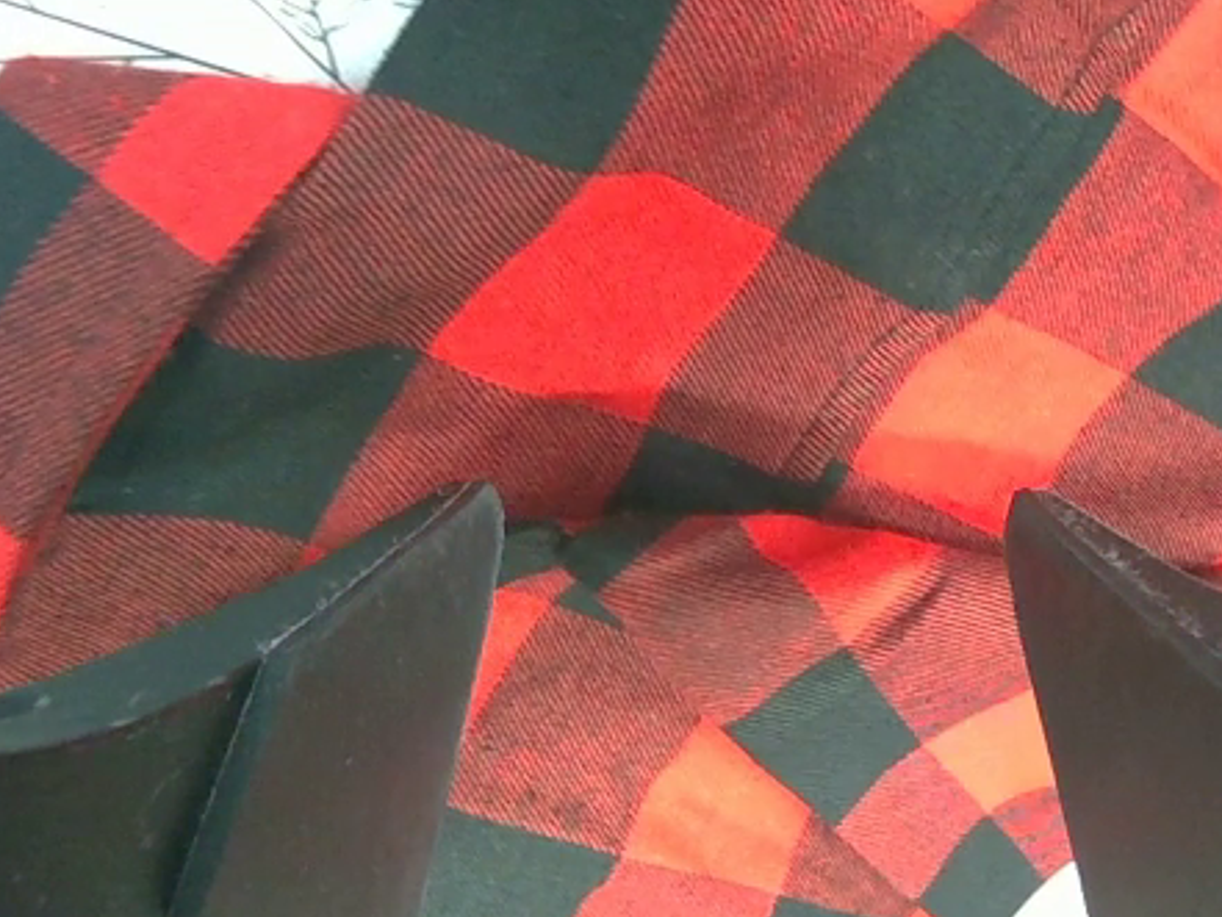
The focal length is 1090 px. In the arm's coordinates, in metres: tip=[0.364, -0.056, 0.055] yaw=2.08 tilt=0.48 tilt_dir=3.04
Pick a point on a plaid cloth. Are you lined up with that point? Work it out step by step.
Plaid cloth: at (1129, 109)
Spot straight below the gripper: (689, 390)
Error right in the image ≈ 0.074 m
Error up in the image ≈ 0.042 m
Image right, in the arm's axes = (cos(yaw), sin(yaw)) = (cos(2.08), sin(2.08)) = (-0.487, 0.873)
Image up, in the arm's axes = (-sin(yaw), cos(yaw)) = (-0.873, -0.487)
Move = error right * image right + error up * image up = 0.074 * (-0.487, 0.873) + 0.042 * (-0.873, -0.487) = (-0.073, 0.044) m
Target = tip + move = (0.364, -0.056) + (-0.073, 0.044) = (0.291, -0.012) m
Distance to move = sqrt((-0.073)^2 + 0.044^2) = 0.085 m
Lined up (within 0.02 m)? 0.085 >= 0.02, so no
